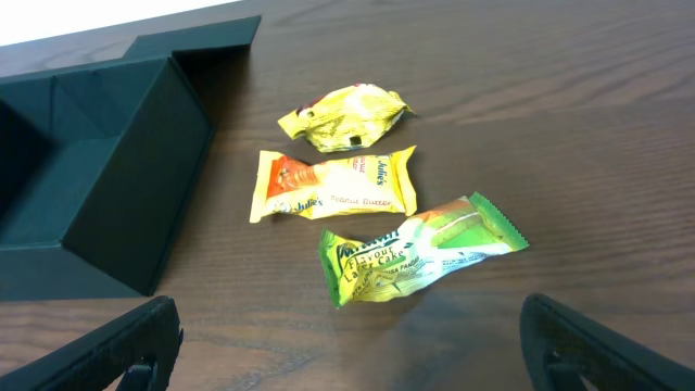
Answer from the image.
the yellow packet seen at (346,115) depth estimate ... 11.6 in.
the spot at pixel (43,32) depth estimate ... 23.3 in.
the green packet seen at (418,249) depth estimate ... 8.1 in.
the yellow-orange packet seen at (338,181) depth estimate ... 10.1 in.
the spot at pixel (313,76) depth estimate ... 14.8 in.
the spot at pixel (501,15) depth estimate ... 15.2 in.
